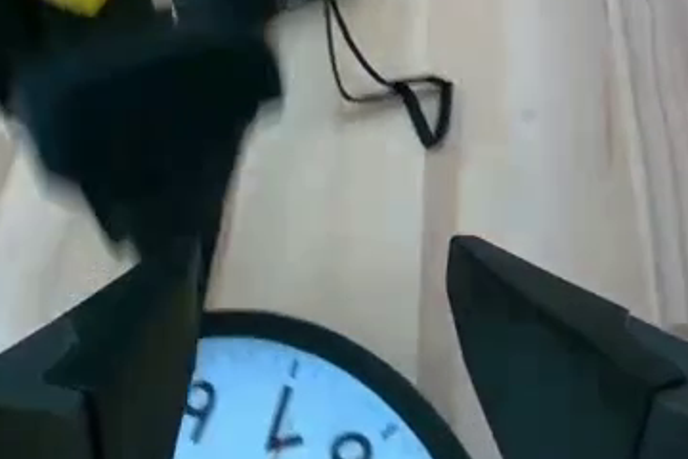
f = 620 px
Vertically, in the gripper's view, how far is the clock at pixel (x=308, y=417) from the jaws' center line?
Down: 12.3 centimeters.
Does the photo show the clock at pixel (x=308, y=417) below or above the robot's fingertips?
Below.
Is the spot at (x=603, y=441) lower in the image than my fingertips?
Yes.
